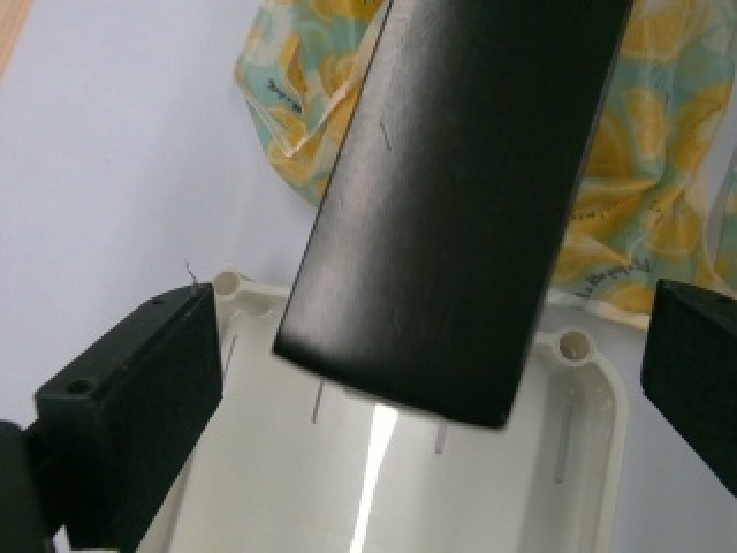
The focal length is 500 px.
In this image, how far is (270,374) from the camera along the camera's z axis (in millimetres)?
265

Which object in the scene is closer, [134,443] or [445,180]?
[134,443]

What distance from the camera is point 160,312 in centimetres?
8.2

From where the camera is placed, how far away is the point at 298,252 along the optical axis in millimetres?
280

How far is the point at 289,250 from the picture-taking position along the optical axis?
0.28 meters

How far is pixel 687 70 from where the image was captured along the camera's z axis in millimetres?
222

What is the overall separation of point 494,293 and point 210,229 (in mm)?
229

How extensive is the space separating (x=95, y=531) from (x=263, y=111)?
0.23 metres

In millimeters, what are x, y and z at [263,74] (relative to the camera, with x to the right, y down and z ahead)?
(-57, -110, 270)

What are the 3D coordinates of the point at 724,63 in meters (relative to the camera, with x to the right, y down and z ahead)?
(0.159, -0.095, 0.218)

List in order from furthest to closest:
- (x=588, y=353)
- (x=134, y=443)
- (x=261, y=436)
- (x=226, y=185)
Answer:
1. (x=226, y=185)
2. (x=261, y=436)
3. (x=588, y=353)
4. (x=134, y=443)

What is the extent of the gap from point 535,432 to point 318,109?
18.7 centimetres

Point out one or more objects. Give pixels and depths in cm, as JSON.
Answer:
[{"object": "white tray", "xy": [270, 485], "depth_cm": 25.2}]

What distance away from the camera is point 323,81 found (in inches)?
9.92

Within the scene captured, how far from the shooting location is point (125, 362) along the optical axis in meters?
0.07

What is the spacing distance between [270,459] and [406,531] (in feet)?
0.25

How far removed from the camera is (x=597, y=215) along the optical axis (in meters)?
0.21

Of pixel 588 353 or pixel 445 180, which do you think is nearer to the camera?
pixel 445 180
